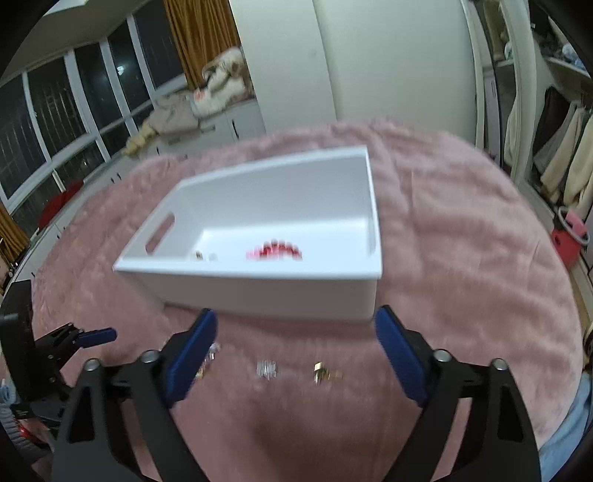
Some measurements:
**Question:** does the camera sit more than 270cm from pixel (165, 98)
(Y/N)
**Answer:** N

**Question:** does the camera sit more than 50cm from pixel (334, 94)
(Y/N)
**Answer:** Y

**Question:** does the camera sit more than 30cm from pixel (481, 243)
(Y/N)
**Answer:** N

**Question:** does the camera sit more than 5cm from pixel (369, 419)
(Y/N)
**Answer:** Y

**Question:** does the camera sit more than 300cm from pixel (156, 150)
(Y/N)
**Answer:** N

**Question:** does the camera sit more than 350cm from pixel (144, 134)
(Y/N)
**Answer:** N

